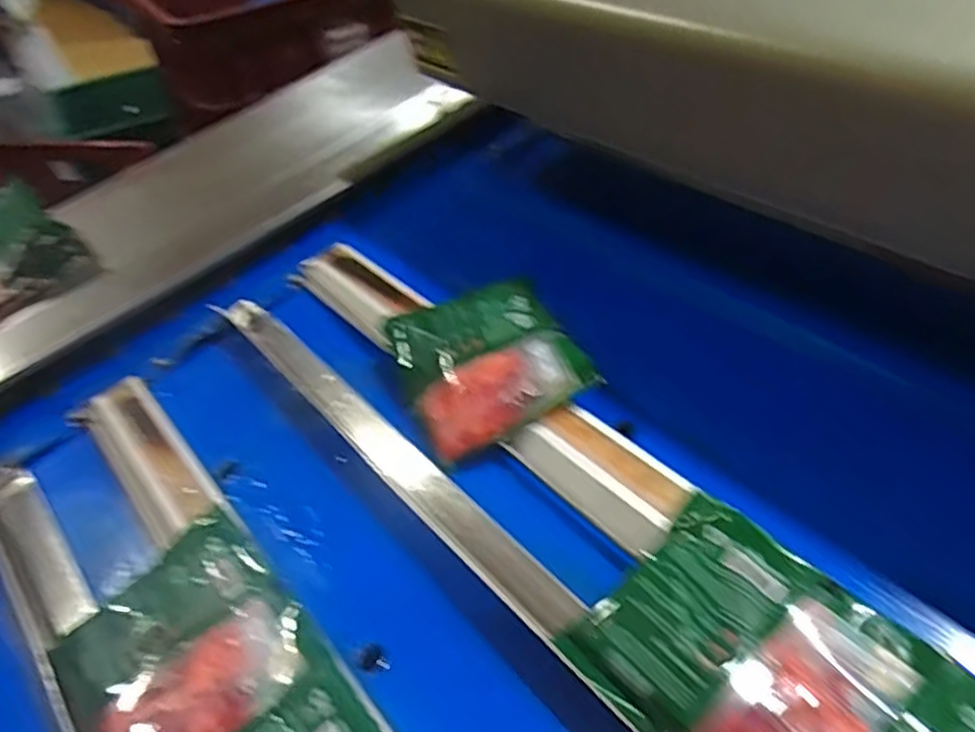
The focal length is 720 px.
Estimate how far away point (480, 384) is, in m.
0.529
